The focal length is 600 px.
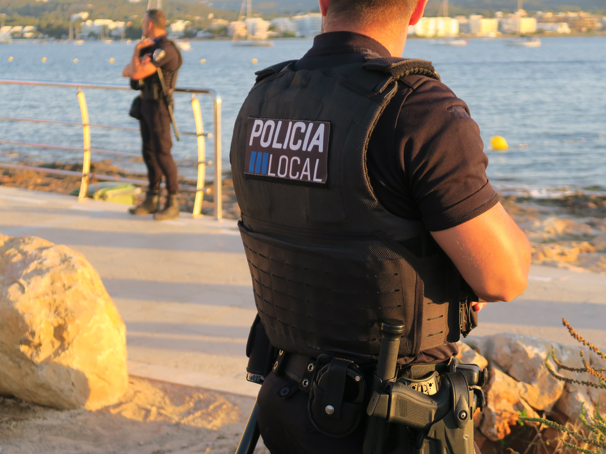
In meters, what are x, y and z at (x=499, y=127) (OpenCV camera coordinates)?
(7.28, -3.69, 22.31)

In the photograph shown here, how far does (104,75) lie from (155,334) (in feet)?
155

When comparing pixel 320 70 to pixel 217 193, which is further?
pixel 217 193

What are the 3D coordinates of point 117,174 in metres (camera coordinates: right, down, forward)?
(-3.88, -1.10, 12.58)

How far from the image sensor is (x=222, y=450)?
94.0 inches

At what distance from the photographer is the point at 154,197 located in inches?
233

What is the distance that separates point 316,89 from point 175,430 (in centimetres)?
179

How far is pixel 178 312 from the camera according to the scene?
3.80 m

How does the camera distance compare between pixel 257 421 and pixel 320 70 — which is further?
pixel 257 421

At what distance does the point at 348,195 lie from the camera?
1.16 metres

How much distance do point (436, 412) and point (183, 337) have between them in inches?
96.0

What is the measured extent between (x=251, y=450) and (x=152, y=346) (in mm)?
1945

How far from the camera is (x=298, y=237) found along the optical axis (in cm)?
128

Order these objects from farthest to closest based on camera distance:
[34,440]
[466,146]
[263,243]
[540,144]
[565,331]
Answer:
1. [540,144]
2. [565,331]
3. [34,440]
4. [263,243]
5. [466,146]

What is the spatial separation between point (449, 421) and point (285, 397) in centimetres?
36

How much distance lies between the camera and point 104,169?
519 inches

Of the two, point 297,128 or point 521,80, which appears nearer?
point 297,128

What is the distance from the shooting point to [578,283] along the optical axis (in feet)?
13.8

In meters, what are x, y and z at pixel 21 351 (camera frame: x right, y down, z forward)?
(-1.16, 0.51, 2.47)

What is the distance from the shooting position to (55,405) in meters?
2.57

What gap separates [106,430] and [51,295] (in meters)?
0.61

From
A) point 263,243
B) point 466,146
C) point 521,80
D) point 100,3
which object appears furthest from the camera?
point 100,3

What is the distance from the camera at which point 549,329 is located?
3.50m
